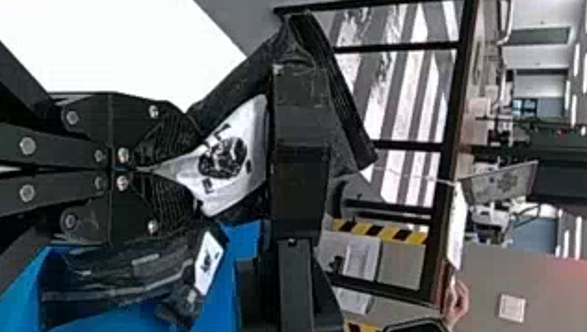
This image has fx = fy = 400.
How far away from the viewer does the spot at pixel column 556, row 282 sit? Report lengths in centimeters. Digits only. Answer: 200.3
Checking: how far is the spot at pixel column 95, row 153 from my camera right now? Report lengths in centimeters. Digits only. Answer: 14.1
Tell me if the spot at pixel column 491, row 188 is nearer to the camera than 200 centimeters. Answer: Yes.
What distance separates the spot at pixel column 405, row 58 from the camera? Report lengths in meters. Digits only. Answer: 3.991
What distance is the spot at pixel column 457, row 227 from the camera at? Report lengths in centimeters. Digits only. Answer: 130.2
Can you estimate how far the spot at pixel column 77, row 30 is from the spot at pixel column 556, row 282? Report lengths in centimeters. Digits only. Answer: 238.8
